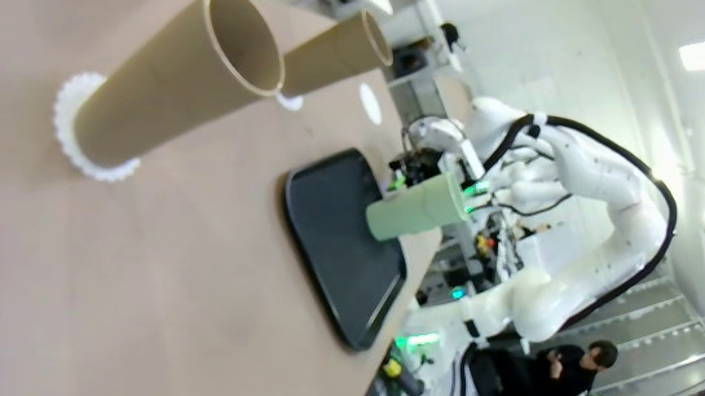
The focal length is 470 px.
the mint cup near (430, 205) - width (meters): 0.076
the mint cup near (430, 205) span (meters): 0.166
